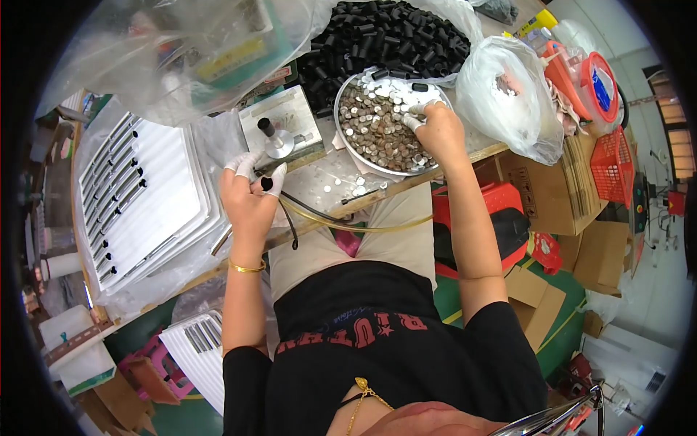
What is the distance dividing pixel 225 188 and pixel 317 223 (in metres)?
0.166

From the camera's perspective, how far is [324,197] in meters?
0.398

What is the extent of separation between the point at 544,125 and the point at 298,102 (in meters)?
0.543

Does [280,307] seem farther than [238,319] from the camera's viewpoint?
Yes

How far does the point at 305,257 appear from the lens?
0.493 metres

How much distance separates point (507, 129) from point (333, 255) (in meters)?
0.466

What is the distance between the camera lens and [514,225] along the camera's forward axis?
1.896 feet

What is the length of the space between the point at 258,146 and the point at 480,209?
36.7 cm

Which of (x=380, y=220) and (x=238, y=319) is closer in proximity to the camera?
(x=238, y=319)

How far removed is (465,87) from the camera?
336mm

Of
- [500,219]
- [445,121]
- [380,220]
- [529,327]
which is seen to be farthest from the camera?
[529,327]

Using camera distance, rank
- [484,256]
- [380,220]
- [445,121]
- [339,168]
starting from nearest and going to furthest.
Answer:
[445,121]
[484,256]
[339,168]
[380,220]

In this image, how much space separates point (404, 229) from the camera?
1.686ft

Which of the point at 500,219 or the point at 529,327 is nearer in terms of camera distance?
the point at 500,219

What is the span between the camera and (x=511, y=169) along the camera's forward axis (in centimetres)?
71.2

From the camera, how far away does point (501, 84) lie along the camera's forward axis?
1.325ft

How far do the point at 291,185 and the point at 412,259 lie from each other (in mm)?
297

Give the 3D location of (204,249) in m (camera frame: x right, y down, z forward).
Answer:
(-0.286, 0.039, 0.343)

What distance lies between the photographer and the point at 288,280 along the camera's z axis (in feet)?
1.515

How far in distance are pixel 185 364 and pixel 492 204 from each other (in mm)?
1170

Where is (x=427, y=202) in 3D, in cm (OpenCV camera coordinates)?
(16.7, -6.4, 53.1)

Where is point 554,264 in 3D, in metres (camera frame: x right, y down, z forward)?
(1.340, 0.245, 1.083)

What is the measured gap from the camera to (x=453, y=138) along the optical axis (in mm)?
279
